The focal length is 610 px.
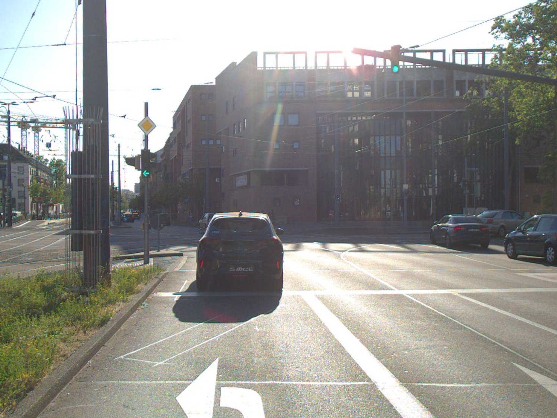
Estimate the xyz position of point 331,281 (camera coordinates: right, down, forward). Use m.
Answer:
(1.15, 1.50, 13.28)

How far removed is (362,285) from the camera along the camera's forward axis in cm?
1267

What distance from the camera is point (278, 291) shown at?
38.4ft

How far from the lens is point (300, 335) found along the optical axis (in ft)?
25.0

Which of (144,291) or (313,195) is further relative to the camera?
(313,195)

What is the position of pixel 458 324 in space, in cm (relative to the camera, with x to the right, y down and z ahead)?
(248, 152, 856)

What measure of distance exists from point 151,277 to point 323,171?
208 feet

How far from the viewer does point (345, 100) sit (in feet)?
248

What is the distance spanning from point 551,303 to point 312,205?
64479 mm

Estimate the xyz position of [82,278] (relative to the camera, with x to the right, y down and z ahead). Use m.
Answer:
(-3.32, 1.13, 10.24)

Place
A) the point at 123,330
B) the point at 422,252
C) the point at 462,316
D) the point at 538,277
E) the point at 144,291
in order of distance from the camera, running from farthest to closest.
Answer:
1. the point at 422,252
2. the point at 538,277
3. the point at 144,291
4. the point at 462,316
5. the point at 123,330

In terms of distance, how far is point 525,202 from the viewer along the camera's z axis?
7558 centimetres

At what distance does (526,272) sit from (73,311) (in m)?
11.7

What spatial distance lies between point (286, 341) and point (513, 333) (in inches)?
118

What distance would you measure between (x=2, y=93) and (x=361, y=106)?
190 ft

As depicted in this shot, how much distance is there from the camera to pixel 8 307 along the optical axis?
9345mm

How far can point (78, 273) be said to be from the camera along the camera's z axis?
39.4ft

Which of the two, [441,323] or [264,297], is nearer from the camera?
[441,323]

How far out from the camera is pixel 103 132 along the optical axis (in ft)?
34.9

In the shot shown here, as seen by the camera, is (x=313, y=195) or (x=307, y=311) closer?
(x=307, y=311)

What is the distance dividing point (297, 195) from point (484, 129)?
26.0 m

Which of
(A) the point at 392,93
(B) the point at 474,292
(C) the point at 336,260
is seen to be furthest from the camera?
(A) the point at 392,93

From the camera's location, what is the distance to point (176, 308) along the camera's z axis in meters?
9.50
